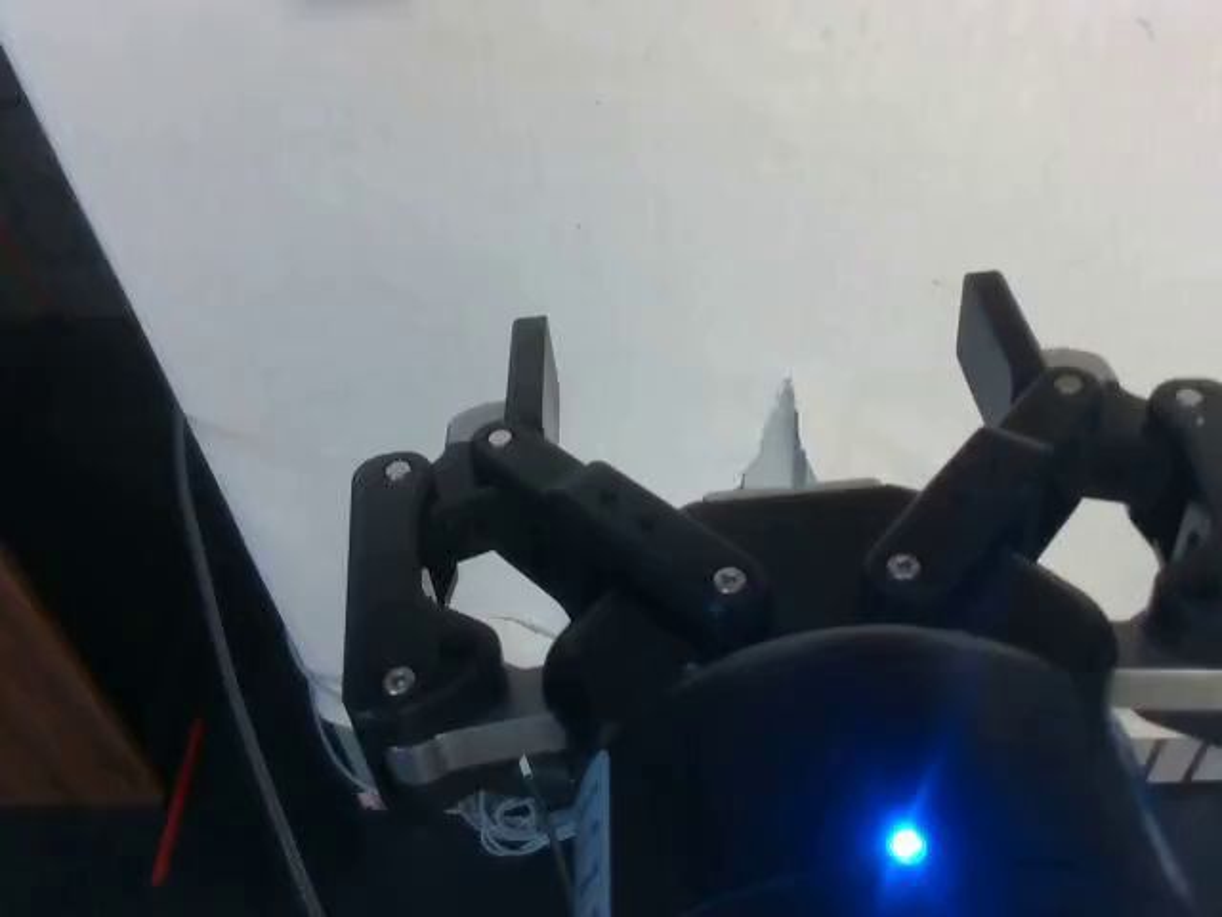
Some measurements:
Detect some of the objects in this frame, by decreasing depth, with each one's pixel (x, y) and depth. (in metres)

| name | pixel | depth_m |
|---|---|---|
| red stick | [168, 837] | 1.155 |
| brown wooden board | [60, 740] | 1.074 |

